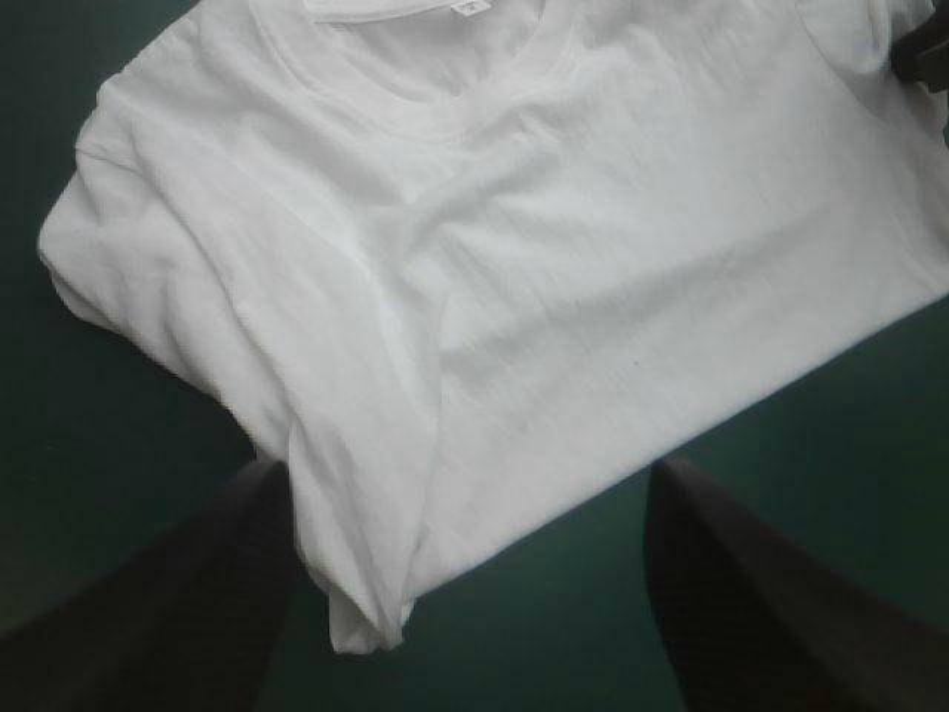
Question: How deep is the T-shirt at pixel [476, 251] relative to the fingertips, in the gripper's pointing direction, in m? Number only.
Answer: 0.249

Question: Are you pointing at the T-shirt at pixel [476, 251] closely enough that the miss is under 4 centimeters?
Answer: Yes

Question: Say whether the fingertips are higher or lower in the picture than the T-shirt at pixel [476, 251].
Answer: Lower

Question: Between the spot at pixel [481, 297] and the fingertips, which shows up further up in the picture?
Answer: The spot at pixel [481, 297]

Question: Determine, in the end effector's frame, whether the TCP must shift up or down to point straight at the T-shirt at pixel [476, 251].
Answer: down

